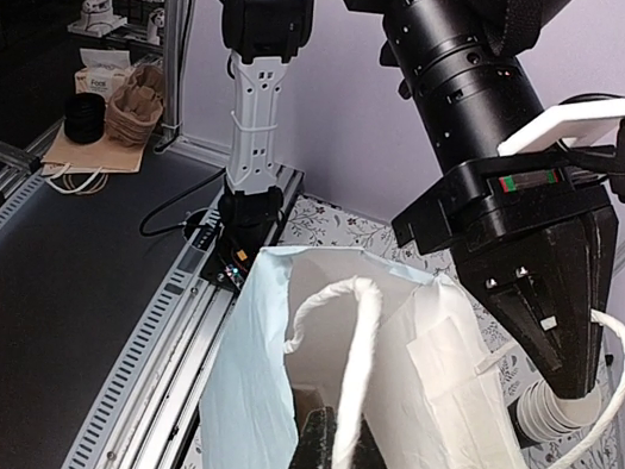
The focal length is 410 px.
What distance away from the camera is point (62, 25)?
283.4 cm

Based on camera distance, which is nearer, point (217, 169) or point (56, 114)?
point (217, 169)

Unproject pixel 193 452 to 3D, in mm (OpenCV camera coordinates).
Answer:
(-150, 273, 444)

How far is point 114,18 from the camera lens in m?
1.107

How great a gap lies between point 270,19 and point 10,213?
1.925ft

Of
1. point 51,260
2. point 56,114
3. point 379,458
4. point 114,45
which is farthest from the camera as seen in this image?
point 56,114

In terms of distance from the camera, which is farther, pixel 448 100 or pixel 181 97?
pixel 181 97

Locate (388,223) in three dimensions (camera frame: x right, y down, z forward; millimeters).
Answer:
(149, -22, 785)

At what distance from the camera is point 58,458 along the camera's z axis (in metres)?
0.390

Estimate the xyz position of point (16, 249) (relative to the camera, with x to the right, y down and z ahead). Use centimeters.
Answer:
(-50.4, 3.1, 56.4)

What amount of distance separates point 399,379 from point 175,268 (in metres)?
0.463

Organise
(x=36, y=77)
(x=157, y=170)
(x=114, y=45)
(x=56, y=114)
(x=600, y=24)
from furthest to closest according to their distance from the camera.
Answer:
1. (x=36, y=77)
2. (x=56, y=114)
3. (x=114, y=45)
4. (x=157, y=170)
5. (x=600, y=24)

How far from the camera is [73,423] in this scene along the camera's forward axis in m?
0.426

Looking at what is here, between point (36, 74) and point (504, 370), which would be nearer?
point (504, 370)

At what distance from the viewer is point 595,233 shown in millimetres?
130

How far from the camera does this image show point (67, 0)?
322.8 cm

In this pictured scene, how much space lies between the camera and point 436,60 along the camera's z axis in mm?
160

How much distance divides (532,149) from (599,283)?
2.39 inches

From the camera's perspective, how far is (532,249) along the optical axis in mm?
132

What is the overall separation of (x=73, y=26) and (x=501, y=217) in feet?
4.683

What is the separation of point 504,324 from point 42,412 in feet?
1.796

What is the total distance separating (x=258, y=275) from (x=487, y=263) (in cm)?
11.0

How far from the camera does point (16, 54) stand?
2.421 meters
